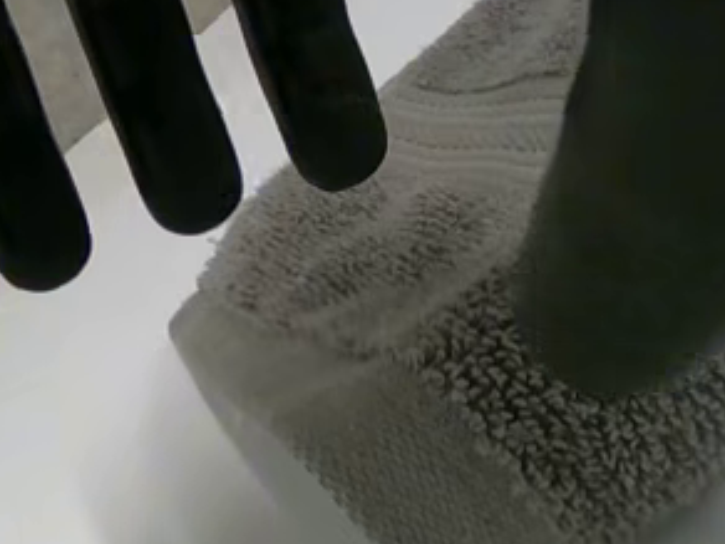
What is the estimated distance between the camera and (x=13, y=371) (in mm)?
373

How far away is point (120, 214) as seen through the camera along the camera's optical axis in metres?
0.435

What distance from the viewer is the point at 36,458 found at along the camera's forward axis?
305 mm

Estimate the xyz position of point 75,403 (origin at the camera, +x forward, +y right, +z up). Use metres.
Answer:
(0.318, -0.097, -0.044)

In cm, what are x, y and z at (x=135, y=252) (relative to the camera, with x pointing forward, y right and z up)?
(39.1, -9.3, 0.8)

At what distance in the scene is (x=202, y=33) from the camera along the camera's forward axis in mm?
622

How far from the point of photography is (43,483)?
28.9 cm

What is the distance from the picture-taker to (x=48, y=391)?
0.339 metres

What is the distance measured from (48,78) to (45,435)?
341 mm

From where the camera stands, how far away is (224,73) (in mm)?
517

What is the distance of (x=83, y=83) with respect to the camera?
0.599 m

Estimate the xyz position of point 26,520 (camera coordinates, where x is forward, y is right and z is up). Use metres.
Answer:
(0.278, -0.100, -0.074)

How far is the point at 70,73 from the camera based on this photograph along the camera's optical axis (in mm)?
594
